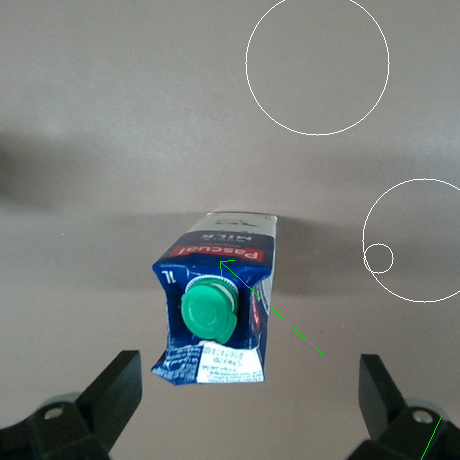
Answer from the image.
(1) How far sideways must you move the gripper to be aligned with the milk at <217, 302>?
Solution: 21 mm left
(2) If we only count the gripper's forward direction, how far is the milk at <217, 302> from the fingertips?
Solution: 39 mm
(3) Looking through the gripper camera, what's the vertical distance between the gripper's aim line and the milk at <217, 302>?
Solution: 22 mm up
